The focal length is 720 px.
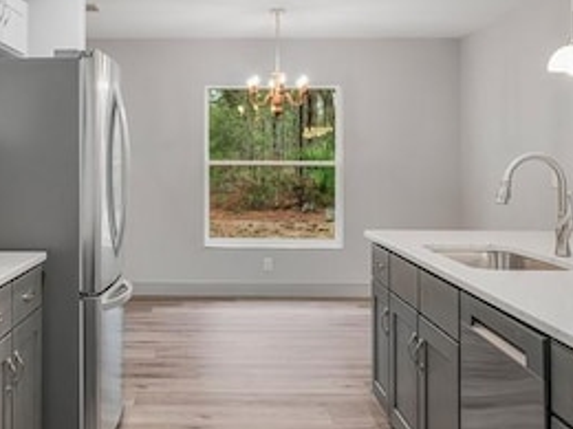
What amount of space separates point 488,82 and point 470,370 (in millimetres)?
4397

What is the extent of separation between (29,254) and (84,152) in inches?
18.8

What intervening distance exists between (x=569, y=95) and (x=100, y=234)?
3.31 m

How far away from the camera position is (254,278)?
687 centimetres

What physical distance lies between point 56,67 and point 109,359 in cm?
130

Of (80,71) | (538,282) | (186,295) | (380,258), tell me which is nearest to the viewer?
(538,282)

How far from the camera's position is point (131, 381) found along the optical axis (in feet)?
14.0

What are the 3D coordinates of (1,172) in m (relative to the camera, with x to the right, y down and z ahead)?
(-1.22, -0.18, 2.95)

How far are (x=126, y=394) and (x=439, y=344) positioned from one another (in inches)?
79.2

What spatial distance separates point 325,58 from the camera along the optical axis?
22.5ft

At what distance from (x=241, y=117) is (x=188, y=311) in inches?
76.2

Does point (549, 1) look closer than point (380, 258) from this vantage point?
No

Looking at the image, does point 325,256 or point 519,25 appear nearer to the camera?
point 519,25

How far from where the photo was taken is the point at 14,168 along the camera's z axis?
9.69 feet

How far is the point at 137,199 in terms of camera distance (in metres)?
6.69

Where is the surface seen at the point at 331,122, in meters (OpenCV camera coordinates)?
(0.41, -0.90, 6.97)

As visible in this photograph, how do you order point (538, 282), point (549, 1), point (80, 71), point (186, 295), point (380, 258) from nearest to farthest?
1. point (538, 282)
2. point (80, 71)
3. point (380, 258)
4. point (549, 1)
5. point (186, 295)

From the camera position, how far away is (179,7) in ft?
17.5

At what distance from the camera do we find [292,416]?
373 centimetres

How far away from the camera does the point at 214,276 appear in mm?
6833

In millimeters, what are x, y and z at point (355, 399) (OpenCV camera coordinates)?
(353, 984, 4044)

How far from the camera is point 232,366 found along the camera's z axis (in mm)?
4617

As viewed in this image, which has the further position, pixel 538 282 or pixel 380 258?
pixel 380 258
